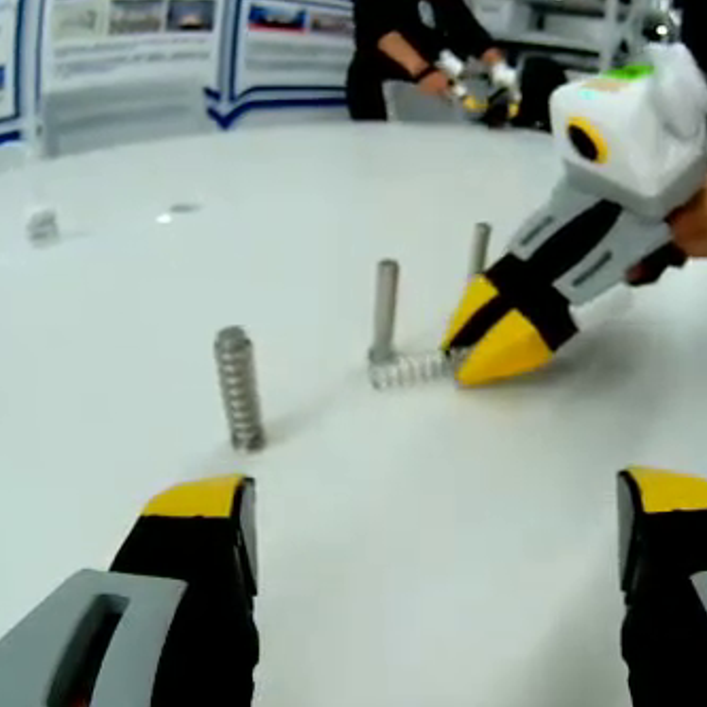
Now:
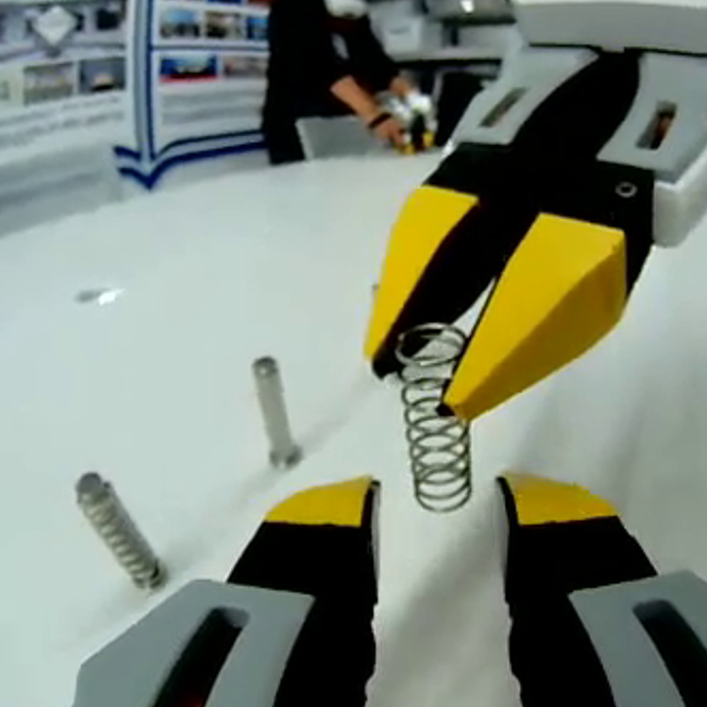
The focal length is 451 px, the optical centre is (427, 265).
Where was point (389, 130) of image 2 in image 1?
[474, 100]
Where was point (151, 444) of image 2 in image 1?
[253, 335]
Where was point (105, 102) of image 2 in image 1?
[191, 41]
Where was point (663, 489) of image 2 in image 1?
[697, 435]
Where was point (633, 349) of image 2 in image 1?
[683, 325]
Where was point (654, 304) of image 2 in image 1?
[706, 294]
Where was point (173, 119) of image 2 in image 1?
[256, 66]
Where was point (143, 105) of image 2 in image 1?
[228, 48]
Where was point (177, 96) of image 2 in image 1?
[263, 44]
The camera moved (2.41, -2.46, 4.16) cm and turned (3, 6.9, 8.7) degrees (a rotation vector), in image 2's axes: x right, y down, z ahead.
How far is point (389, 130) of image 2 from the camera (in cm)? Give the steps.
Same point in image 1: (474, 100)
Lens distortion: too large to triangulate
Depth ≈ 139.9 cm
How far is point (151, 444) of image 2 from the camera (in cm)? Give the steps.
Same point in image 1: (253, 335)
Lens distortion: too large to triangulate
Depth ≈ 19.9 cm
